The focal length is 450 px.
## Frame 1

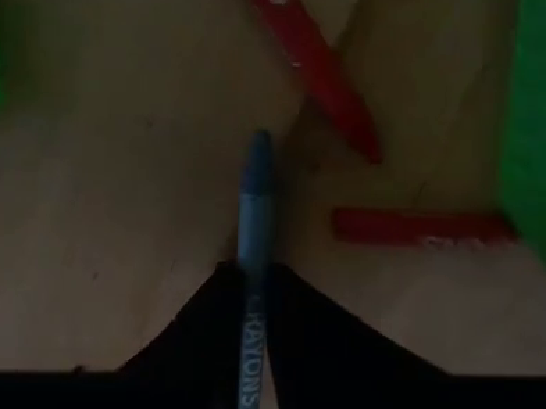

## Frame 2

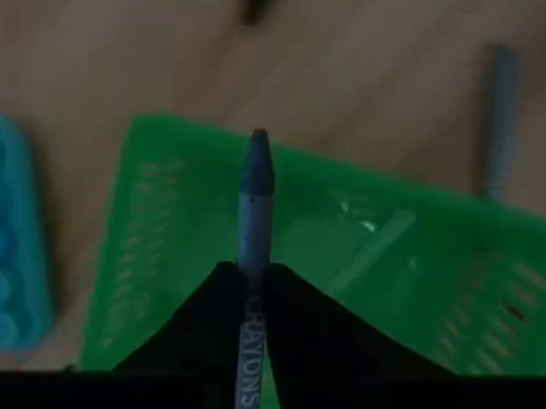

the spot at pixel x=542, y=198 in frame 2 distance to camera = 0.200 m
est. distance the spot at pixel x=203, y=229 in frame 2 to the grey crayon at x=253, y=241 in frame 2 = 0.100 m
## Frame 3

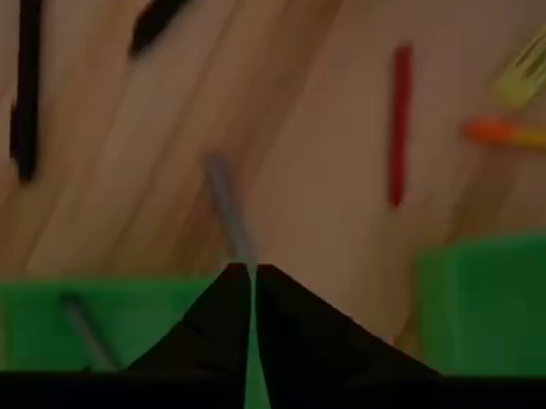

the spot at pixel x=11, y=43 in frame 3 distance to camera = 0.220 m
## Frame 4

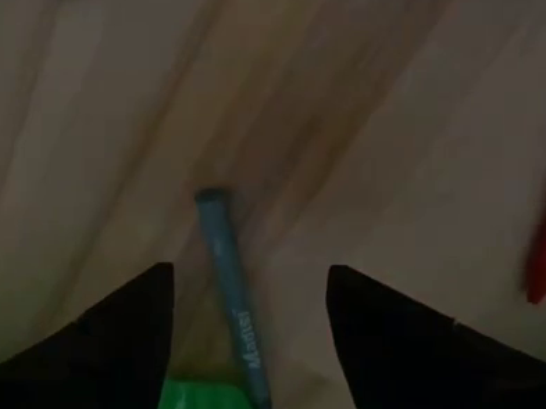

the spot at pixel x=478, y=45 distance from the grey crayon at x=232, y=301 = 0.097 m
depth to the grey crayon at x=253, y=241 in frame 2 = 0.103 m
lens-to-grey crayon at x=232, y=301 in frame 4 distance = 0.136 m
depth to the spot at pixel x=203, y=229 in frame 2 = 0.200 m
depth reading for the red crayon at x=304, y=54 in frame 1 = 0.096 m
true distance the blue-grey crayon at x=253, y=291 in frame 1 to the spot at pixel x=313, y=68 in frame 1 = 0.052 m
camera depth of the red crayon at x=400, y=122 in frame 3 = 0.256 m
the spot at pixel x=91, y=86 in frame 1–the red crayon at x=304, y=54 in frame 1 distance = 0.048 m
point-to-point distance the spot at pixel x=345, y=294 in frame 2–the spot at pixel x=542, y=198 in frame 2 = 0.090 m
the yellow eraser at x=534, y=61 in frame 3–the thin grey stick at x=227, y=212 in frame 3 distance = 0.189 m
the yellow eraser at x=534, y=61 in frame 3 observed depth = 0.266 m
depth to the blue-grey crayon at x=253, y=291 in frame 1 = 0.107 m
